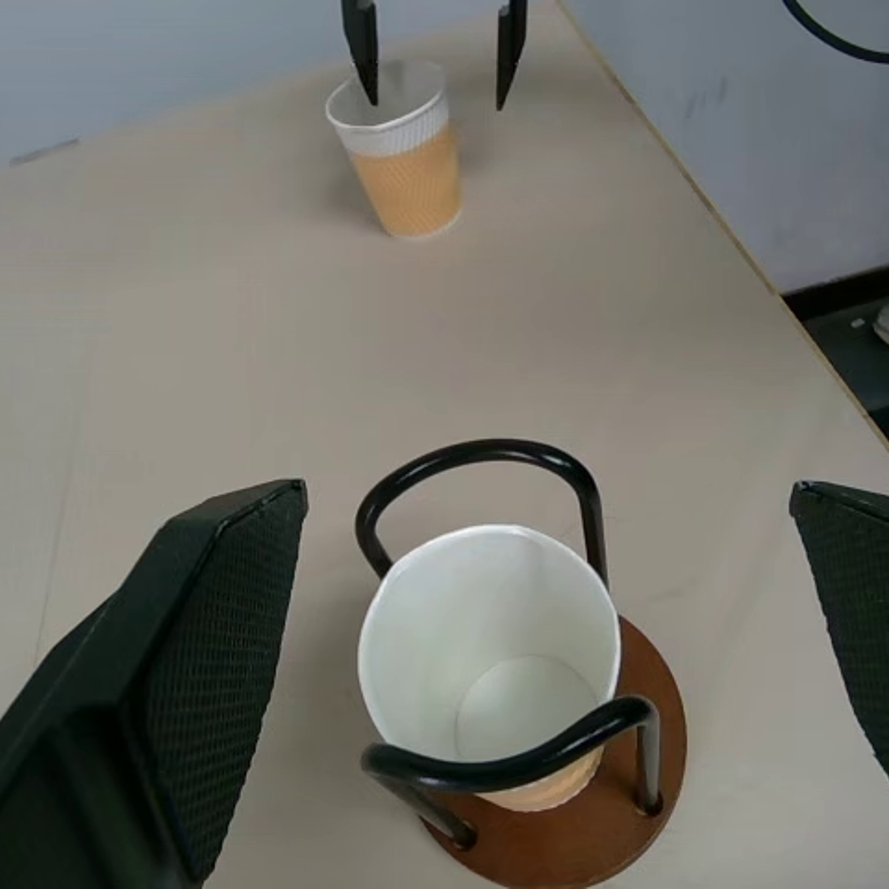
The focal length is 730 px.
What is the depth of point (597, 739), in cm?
14.7
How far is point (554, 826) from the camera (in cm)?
23.6
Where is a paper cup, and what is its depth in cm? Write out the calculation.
Pixel: (400, 143)
Edge pixels: (358, 173), (449, 127)
Span in pixels = sqrt((449 - 358)^2 + (173 - 127)^2) = 102 px
Actual span: about 5.7 cm
Distance = focal length * actual span / span in pixels = 730 * 5.7 / 102 = 40.8 cm
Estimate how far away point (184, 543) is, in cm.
7.5
